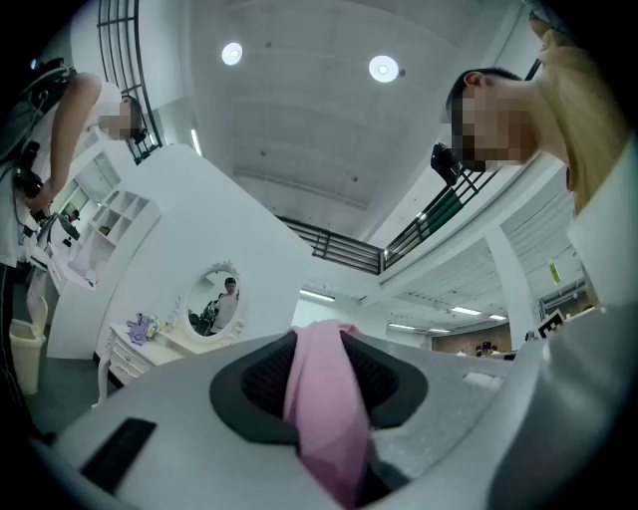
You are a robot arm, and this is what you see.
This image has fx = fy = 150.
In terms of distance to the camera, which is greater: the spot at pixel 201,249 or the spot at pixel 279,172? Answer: Out of the spot at pixel 201,249 and the spot at pixel 279,172, the one further from the camera is the spot at pixel 279,172.
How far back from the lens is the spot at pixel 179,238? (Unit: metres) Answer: The spot at pixel 179,238 has a depth from the camera of 1.29 m.
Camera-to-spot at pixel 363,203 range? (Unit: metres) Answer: The range from the camera to the spot at pixel 363,203 is 5.73 m.
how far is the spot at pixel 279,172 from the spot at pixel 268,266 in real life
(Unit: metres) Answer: Measured point to point, the spot at pixel 268,266 and the spot at pixel 279,172 are 5.27 m apart.
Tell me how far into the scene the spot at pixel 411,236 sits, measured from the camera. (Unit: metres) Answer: Along the camera's viewing axis, the spot at pixel 411,236 is 2.96 m out.
